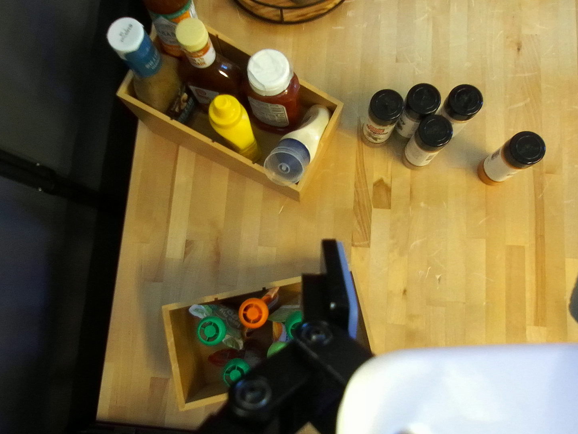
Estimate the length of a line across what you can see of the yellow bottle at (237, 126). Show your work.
Real size: about 4.0 cm
Endpoints: (224, 138), (248, 117)
Size in the image = sqrt((248 - 224)^2 + (138 - 117)^2) = 32 px
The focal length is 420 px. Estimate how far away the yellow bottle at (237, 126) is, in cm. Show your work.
Distance = focal length * real size / size in the image = 420 * 4.0 / 32 = 52.5 cm
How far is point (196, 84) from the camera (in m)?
0.560
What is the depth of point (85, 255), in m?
0.821
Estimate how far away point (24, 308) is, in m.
0.671
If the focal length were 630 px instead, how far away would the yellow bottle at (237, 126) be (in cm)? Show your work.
Distance = focal length * real size / size in the image = 630 * 4.0 / 32 = 78.8 cm
